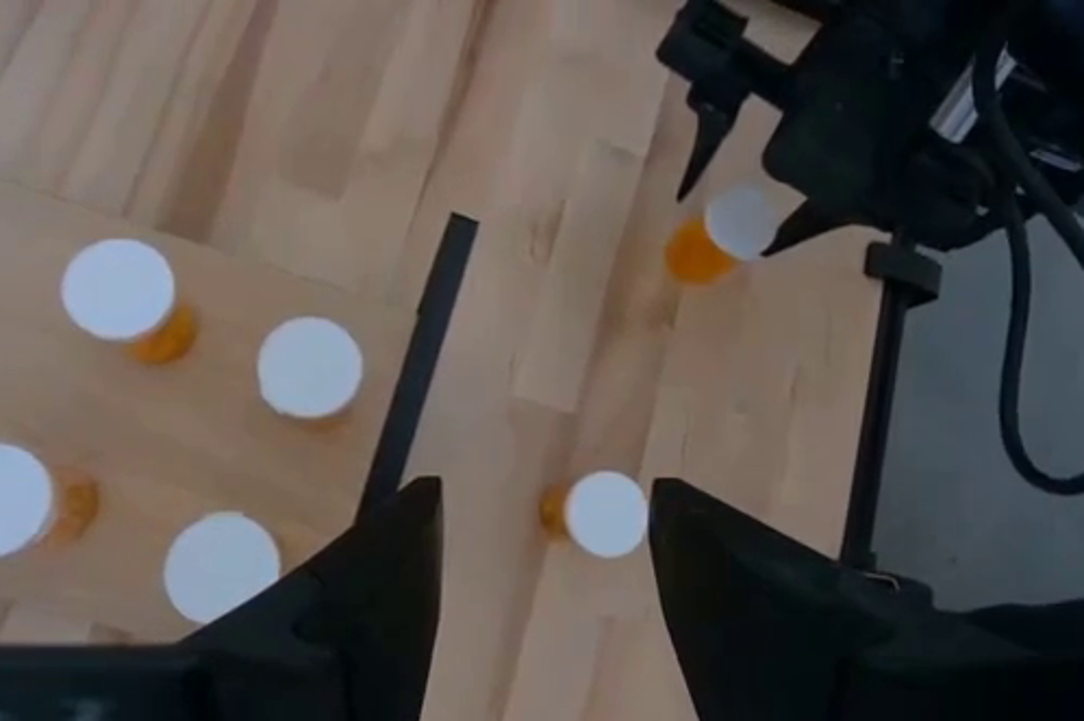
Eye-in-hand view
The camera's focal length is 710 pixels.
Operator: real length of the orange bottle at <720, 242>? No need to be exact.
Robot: About 0.07 meters
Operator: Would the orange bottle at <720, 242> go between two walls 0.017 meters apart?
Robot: No
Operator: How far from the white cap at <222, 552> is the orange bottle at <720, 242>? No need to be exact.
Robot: About 0.32 meters
